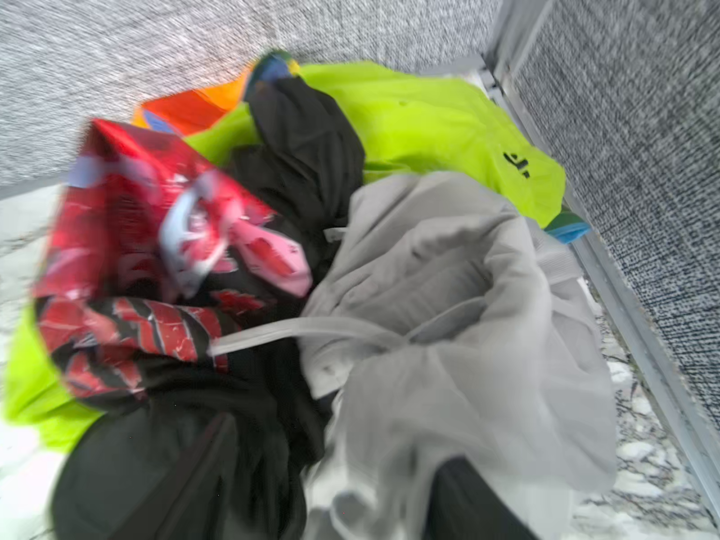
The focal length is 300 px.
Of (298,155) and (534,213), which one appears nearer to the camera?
(298,155)

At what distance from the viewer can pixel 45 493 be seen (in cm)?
23.6

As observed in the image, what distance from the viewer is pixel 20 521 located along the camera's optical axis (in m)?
0.230

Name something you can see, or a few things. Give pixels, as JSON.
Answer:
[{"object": "pale drawstring", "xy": [276, 335]}]

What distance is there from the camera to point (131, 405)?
0.431 ft

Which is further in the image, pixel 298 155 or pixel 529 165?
pixel 529 165

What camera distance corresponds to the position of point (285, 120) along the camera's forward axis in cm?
19.9

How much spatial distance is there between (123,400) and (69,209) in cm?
8.6

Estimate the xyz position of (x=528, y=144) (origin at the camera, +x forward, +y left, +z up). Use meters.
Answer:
(0.274, -0.141, 0.100)

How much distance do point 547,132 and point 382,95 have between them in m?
0.240

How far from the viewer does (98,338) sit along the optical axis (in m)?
0.124

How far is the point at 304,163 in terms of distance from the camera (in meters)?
0.201

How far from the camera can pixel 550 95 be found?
36.0cm

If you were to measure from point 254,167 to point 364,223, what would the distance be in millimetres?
93

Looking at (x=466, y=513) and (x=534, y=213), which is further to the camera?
(x=534, y=213)

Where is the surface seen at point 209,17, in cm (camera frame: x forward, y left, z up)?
(27.0, 14.6, 22.8)

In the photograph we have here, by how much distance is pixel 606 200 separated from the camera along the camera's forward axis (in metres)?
0.337

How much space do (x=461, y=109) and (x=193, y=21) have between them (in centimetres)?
26.2
